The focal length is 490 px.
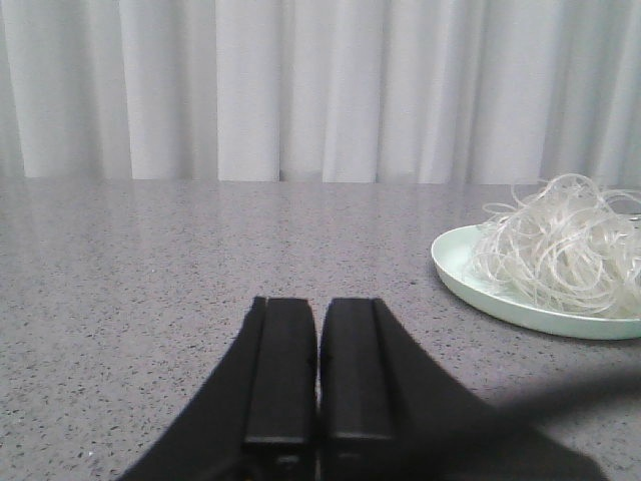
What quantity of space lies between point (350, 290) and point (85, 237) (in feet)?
0.897

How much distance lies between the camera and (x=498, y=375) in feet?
0.911

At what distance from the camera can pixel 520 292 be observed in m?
0.354

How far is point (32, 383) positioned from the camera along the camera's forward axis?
26.5 centimetres

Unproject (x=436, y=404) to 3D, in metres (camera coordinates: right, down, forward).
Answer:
(0.017, 0.028, 0.074)

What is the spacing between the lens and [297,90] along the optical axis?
2.333ft

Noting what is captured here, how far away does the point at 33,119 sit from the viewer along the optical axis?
0.690 m

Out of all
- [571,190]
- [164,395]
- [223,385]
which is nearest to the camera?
[223,385]

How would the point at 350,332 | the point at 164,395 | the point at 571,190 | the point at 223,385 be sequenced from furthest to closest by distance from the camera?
the point at 571,190, the point at 164,395, the point at 350,332, the point at 223,385

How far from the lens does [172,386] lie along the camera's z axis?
10.41 inches

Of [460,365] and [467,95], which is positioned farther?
[467,95]

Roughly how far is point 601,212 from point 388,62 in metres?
0.435

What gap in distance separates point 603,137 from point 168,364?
0.702 metres

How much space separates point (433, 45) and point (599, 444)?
566 mm

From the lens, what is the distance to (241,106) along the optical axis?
0.691m

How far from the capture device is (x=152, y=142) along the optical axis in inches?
27.91

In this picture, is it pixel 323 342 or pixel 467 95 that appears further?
pixel 467 95

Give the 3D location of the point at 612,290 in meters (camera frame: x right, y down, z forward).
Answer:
(0.178, 0.044, 0.303)

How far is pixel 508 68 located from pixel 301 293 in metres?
0.509

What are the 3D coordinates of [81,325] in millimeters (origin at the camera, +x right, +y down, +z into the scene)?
(-156, 70, 323)

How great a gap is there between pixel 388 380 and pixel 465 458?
0.076ft

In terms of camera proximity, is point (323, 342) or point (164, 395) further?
point (164, 395)

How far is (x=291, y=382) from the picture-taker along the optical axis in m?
0.083
